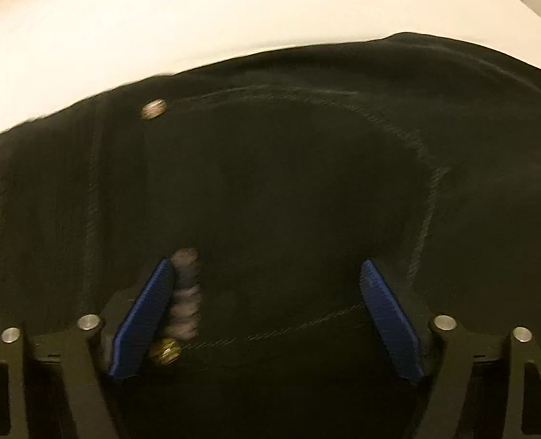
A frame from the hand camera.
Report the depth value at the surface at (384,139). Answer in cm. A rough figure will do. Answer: 13cm.
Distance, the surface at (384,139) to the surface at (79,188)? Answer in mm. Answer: Approximately 152mm.
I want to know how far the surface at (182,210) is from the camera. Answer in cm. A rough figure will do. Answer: Roughly 13cm.
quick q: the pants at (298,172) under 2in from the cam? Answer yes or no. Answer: no
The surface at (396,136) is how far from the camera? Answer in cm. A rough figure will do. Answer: Its depth is about 13cm.
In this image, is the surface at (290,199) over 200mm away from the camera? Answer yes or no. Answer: no
